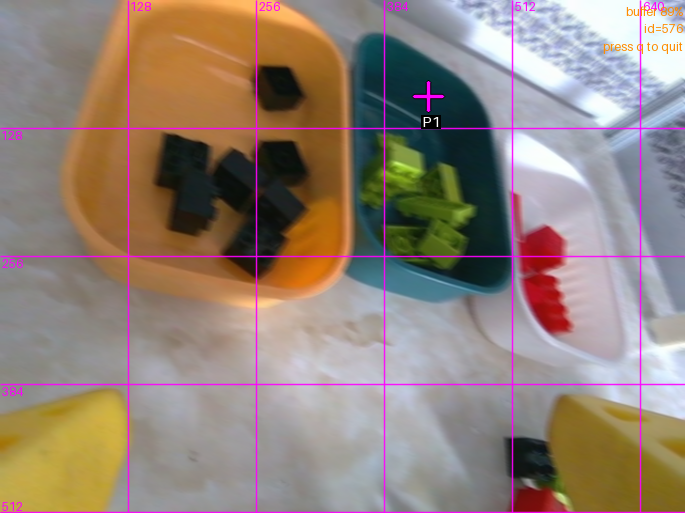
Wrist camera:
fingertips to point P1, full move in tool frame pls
9.5 cm to the right / 3.3 cm up / 40.7 cm forward.
